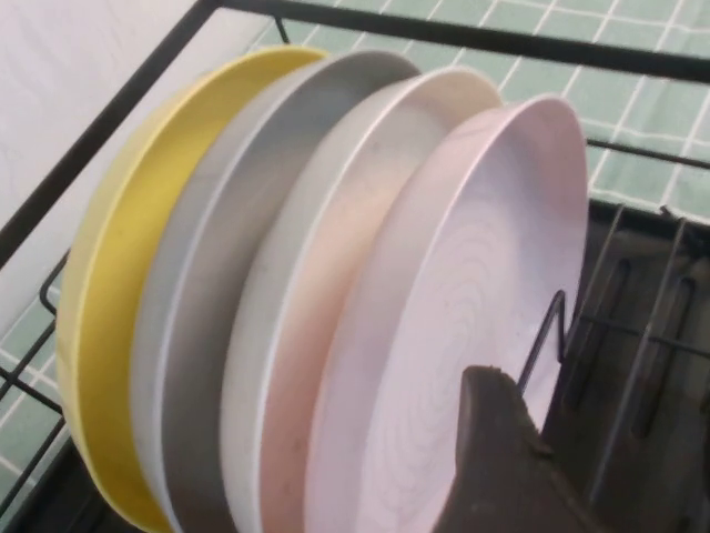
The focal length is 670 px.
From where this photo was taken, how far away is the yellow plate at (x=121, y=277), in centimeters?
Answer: ~19.6 centimeters
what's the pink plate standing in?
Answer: The pink plate is standing in a black wire dish rack.
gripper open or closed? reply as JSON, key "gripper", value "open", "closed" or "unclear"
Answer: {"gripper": "unclear"}
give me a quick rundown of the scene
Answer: Four plates stand on edge in a black wire rack: yellow, grey, off-white and pale pink, going left to right. Behind the rack is a pale green surface with a white grid pattern. A dark, blurry shape sticks up in front of the pink plate at the bottom.
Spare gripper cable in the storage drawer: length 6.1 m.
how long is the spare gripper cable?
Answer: The spare gripper cable is 6.1 m long.
